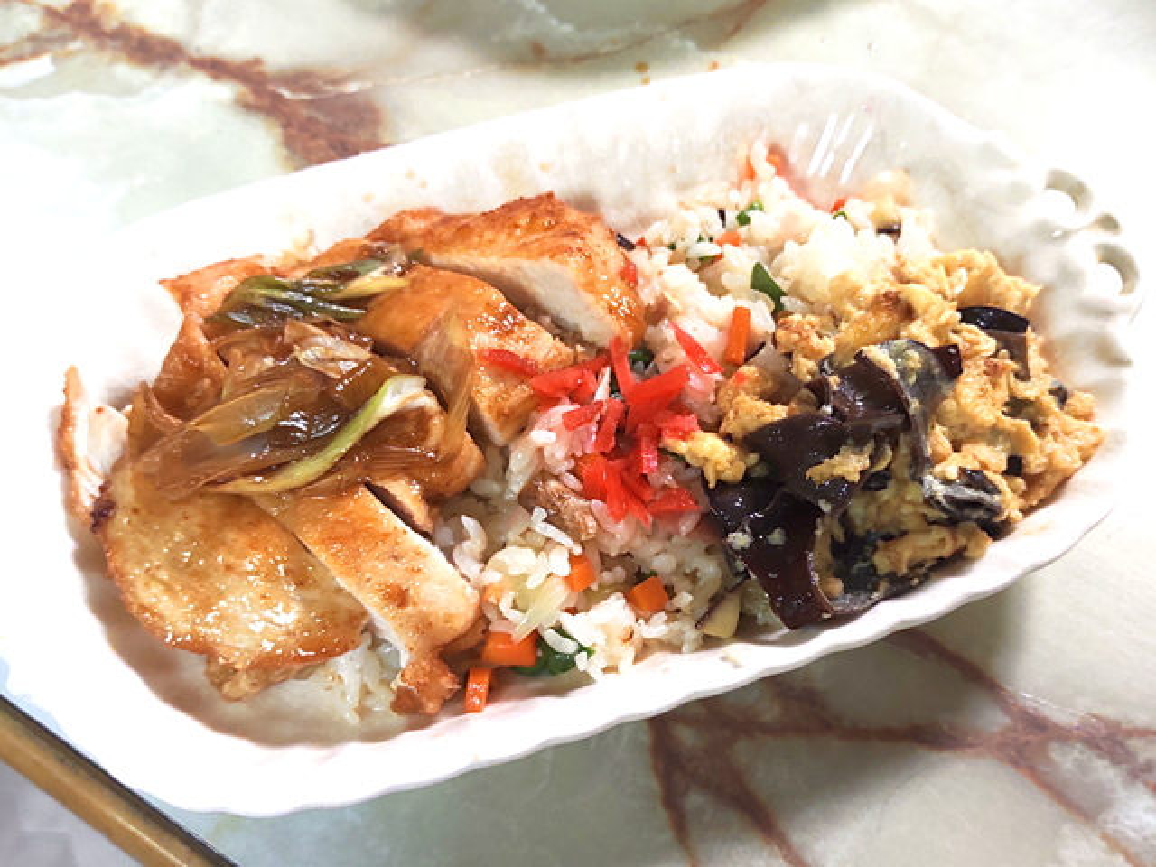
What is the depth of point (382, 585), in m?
0.217
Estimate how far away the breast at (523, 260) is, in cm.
28.2
